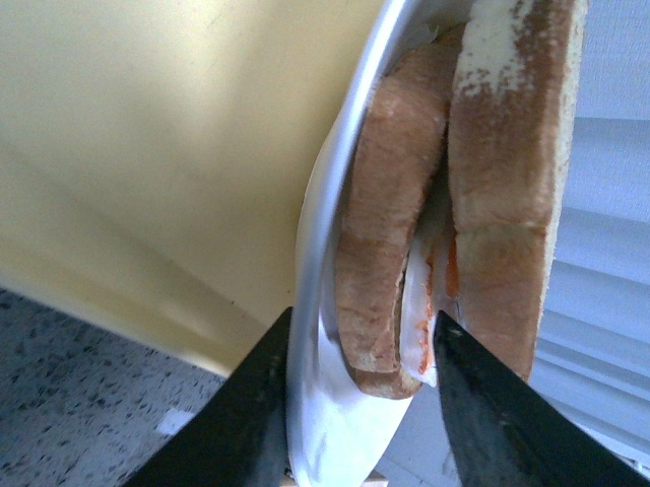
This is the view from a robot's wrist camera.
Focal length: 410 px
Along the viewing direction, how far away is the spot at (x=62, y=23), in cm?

About 7cm from the camera.

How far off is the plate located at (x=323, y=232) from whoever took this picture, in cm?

I'd estimate 8cm.

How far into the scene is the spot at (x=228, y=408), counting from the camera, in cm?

Around 7cm.

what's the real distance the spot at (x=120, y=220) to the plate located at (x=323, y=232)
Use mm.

Estimated: 46mm.

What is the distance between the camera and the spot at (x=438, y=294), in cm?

Looks like 11cm.

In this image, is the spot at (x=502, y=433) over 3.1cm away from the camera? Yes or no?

yes

